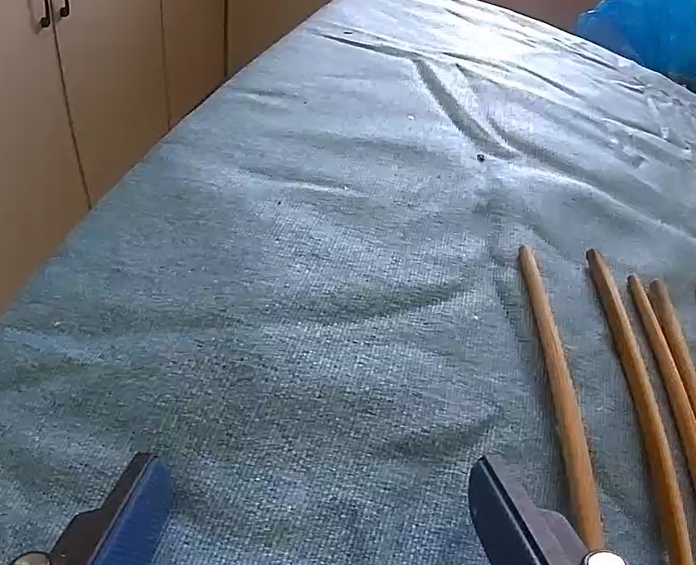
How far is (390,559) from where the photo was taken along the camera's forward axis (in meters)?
0.110

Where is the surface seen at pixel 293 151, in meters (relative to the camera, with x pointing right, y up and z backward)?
(-0.023, 0.057, -0.216)

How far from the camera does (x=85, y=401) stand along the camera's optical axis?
0.404 feet

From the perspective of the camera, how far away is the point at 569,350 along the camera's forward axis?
0.546 ft

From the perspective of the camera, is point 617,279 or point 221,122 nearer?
point 617,279

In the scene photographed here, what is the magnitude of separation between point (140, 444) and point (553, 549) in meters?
0.101

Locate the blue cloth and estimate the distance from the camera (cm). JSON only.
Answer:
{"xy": [284, 238], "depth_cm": 17.8}

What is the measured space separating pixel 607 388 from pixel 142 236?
17.1 cm

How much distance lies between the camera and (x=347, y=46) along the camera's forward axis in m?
0.310

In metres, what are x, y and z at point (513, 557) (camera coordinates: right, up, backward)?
(0.033, -0.052, -0.084)

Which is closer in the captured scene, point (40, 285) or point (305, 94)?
point (40, 285)

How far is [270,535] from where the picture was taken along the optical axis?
11.0cm

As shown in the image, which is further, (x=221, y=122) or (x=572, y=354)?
(x=221, y=122)

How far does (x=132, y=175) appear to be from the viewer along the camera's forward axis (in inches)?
7.45

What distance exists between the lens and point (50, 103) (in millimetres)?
844

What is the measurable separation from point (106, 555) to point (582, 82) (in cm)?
42.8

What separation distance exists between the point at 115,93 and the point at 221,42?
58.0 cm

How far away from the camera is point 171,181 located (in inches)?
7.46
